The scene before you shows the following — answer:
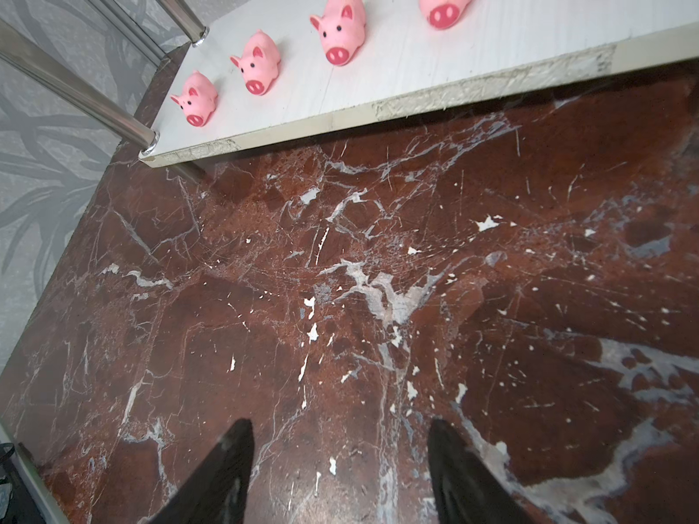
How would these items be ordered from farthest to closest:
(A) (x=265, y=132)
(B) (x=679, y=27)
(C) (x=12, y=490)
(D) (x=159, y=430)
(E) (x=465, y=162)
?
(C) (x=12, y=490), (D) (x=159, y=430), (A) (x=265, y=132), (E) (x=465, y=162), (B) (x=679, y=27)

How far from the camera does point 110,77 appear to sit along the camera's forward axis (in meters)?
0.636

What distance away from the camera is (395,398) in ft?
0.604

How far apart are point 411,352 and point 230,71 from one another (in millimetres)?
312

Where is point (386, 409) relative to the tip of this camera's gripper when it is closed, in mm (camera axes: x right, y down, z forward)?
(28, 35, 91)

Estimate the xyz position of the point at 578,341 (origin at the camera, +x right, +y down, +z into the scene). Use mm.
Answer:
(116, 38, 156)

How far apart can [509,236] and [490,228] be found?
12mm

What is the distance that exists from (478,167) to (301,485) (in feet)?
0.771

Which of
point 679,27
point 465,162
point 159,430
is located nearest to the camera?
point 679,27

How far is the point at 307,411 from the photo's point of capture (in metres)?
0.207

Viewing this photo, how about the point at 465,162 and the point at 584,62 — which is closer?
the point at 584,62

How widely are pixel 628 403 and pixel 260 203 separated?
306 mm

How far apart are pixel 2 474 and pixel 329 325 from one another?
46.3cm

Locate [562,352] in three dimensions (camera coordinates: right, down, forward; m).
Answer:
(0.109, 0.044, 0.157)

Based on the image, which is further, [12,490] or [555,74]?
[12,490]

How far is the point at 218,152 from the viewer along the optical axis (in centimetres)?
28.2

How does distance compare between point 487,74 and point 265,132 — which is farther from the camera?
point 265,132

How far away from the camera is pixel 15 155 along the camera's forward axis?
52.2 cm

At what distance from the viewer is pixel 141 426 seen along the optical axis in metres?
0.276

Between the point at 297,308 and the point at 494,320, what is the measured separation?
0.143 meters

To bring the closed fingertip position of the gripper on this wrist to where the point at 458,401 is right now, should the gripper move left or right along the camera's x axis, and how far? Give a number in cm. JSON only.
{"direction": "right", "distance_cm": 6.7}

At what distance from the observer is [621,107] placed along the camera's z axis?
0.612 ft

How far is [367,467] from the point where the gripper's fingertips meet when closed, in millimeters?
107

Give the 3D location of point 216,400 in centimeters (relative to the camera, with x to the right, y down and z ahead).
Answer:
(-11.3, 11.0, 24.5)

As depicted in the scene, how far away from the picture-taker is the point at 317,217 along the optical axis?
0.267 meters

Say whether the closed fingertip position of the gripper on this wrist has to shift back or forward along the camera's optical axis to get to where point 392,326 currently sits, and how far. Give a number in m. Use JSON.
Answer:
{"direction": "forward", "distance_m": 0.108}

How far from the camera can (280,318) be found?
24.5 centimetres
